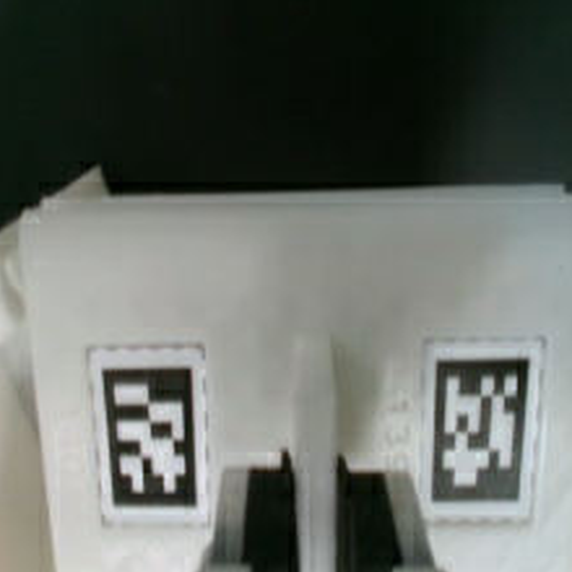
Query: What's the camera depth reading for the spot at pixel x=373, y=107? Round it.
Result: 14 cm
Query: Is the gap between the camera and the spot at pixel x=154, y=289 smaller than 28 cm? (yes/no)
Result: Yes
Query: Which is the far one, the spot at pixel x=451, y=357 or the spot at pixel x=237, y=136?
Result: The spot at pixel x=237, y=136
Query: Say whether the spot at pixel x=154, y=94 sits closer to the lens than the spot at pixel x=128, y=510 does. (yes/no)
Result: No
Query: I'd like the distance from the camera to the spot at pixel x=352, y=61. Round it.
Result: 14 cm
Query: How far from the spot at pixel x=373, y=107 is the spot at pixel x=154, y=289? Round it.
Result: 8 cm
Query: What distance is there between the spot at pixel x=451, y=357 and the spot at pixel x=128, y=510? Round it.
Result: 10 cm
